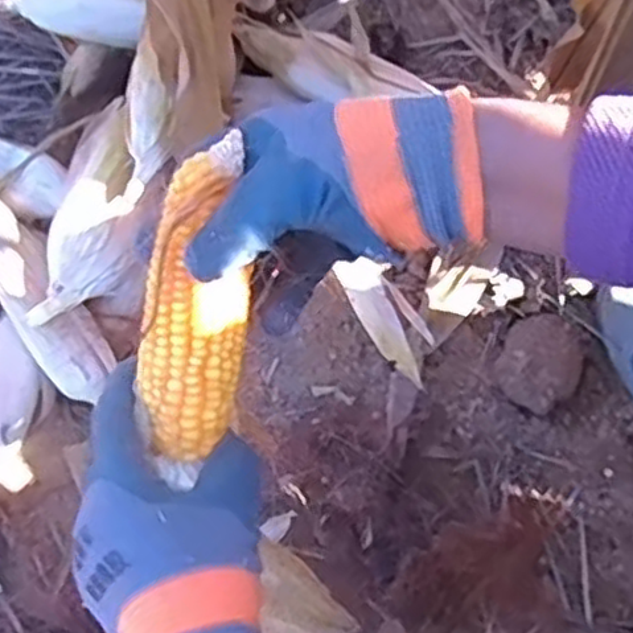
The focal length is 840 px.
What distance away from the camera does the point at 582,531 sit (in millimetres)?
756

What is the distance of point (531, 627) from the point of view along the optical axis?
740 millimetres

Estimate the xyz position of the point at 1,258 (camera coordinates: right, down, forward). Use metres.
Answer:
(-0.283, -0.052, 0.753)

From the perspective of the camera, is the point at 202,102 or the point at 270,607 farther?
the point at 202,102

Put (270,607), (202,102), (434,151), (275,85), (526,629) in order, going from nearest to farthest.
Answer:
(434,151) → (270,607) → (202,102) → (526,629) → (275,85)

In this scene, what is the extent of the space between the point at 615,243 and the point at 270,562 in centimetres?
26.4

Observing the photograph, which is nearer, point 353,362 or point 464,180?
point 464,180

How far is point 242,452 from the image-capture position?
392 mm

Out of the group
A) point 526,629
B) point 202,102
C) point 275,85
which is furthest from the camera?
point 275,85

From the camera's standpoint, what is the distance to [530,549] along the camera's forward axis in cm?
75.5

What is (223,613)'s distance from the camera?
0.347m

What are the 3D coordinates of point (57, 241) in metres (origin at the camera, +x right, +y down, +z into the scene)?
(-0.227, -0.066, 0.733)

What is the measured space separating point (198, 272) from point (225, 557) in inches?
4.73

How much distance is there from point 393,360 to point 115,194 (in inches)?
11.12

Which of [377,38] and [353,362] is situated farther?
[377,38]

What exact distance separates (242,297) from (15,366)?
0.456 m

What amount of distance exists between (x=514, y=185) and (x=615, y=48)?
8.74 inches

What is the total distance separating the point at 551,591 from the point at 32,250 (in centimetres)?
56.1

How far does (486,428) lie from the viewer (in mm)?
770

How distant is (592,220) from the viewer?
33.0cm

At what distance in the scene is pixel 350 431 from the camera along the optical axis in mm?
758

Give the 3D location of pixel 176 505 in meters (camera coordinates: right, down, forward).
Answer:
(-0.060, 0.080, 0.360)

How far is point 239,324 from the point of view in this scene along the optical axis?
37.6 centimetres
